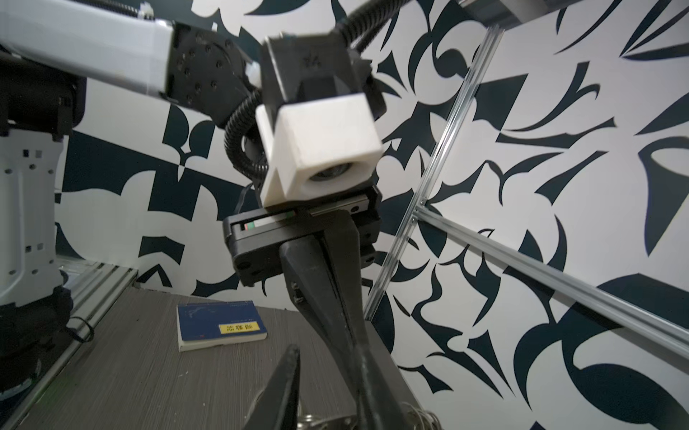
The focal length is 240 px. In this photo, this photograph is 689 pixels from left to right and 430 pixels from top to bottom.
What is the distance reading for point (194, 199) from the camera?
628 mm

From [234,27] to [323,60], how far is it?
613 mm

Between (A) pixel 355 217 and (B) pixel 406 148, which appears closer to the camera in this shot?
(A) pixel 355 217

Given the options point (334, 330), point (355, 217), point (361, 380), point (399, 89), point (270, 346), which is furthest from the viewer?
point (399, 89)

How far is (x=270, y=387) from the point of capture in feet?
0.23

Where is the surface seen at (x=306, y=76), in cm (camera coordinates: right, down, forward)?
(-0.7, -4.1, 7.6)

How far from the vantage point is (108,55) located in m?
0.23

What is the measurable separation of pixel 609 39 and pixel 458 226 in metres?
0.43

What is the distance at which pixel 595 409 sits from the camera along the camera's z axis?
0.37 m

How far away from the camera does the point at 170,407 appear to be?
391mm

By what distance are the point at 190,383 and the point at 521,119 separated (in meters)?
0.88

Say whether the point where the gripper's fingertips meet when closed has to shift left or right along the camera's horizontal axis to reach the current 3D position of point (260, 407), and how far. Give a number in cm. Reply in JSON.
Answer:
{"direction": "left", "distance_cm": 1.6}

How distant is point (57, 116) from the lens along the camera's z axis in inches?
10.87

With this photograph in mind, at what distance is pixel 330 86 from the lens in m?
0.08

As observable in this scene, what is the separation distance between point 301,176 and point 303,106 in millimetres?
19

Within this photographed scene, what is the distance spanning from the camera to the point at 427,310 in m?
0.69

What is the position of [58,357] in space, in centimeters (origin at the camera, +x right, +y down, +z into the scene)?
(-43.6, 21.1, 38.8)

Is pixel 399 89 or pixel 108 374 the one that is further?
pixel 399 89

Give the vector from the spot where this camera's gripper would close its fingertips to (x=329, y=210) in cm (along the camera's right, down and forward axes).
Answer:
(0.1, -5.5, 5.6)

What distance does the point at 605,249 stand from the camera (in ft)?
1.32

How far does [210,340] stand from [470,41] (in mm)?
1008

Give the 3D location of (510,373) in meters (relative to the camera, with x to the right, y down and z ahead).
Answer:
(0.361, 0.291, 0.477)

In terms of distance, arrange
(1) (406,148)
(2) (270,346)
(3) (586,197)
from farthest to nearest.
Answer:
(1) (406,148), (2) (270,346), (3) (586,197)

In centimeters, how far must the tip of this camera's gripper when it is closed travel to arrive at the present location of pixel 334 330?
2.7

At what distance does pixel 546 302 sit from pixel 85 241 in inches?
40.12

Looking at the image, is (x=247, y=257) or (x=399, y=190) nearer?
(x=247, y=257)

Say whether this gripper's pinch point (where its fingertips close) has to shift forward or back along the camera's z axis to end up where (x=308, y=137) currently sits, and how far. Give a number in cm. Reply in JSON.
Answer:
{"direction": "back", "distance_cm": 2.3}
